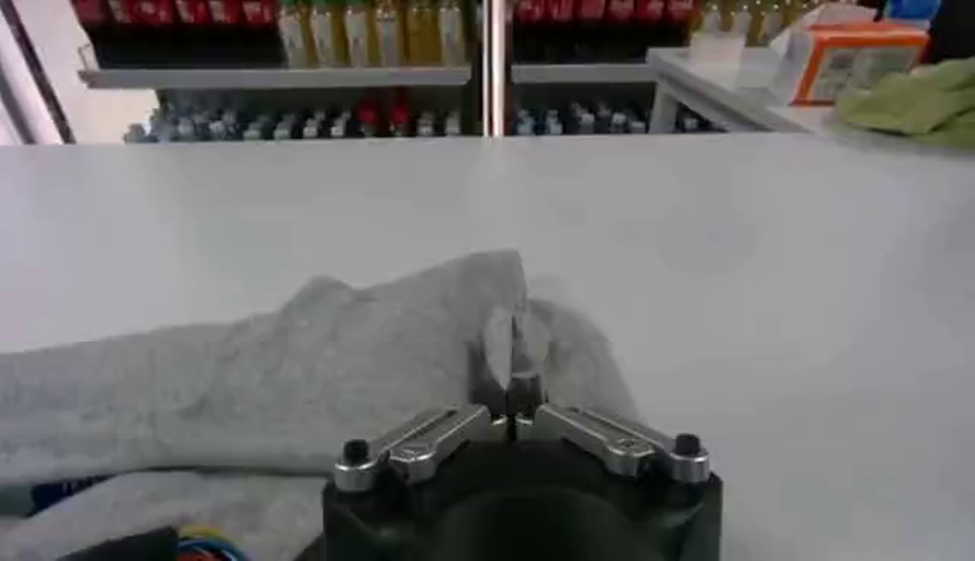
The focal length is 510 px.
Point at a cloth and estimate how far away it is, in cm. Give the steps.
Position in the image: (238, 400)
Endpoints: (46, 481), (607, 345)
Span in the image = sqrt((607 - 46)**2 + (481 - 345)**2) = 577 px
Real span ~ 25.2 cm
Distance = focal length * real span / span in the image = 510 * 25.2 / 577 = 22.3 cm
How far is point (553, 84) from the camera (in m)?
1.396
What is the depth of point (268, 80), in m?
1.161
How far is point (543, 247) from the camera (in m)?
0.353
